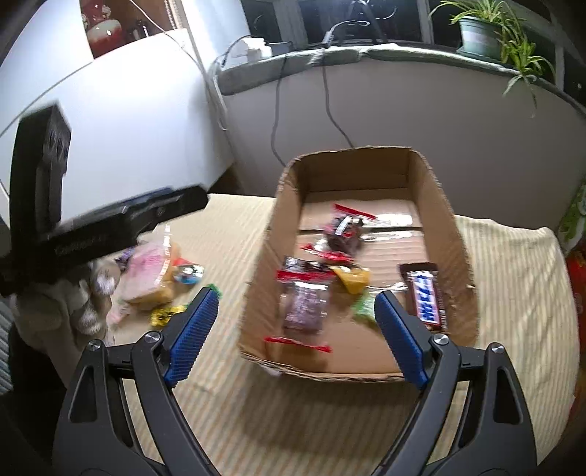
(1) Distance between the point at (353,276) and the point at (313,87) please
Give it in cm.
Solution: Roughly 46.4 cm.
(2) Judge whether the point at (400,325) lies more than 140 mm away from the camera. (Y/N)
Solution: N.
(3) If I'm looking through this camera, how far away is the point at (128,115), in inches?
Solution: Approximately 15.0 in.
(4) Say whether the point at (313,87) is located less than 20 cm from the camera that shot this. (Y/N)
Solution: N.
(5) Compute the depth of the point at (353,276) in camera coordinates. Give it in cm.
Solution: The point at (353,276) sits about 20.1 cm away.
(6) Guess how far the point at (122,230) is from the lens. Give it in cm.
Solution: About 8.9 cm.
